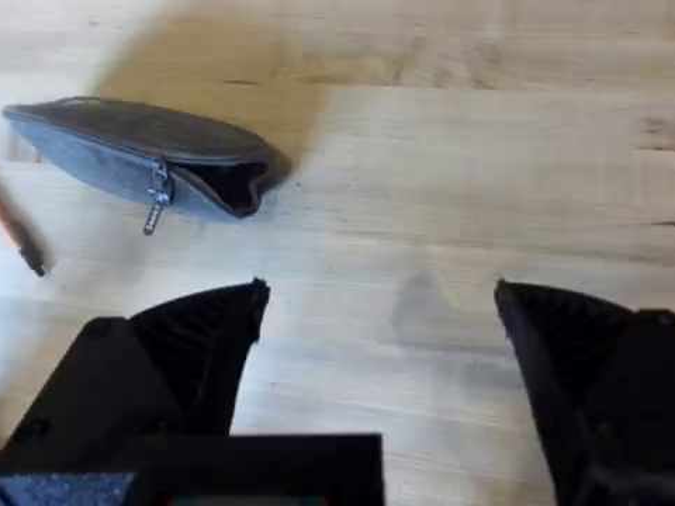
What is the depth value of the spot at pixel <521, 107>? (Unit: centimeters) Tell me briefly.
Approximately 42.5 centimeters.
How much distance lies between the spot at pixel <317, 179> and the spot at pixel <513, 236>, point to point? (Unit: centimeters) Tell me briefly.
roughly 18.1 centimeters
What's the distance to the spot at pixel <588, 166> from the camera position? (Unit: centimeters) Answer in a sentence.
Its depth is about 40.9 centimeters.
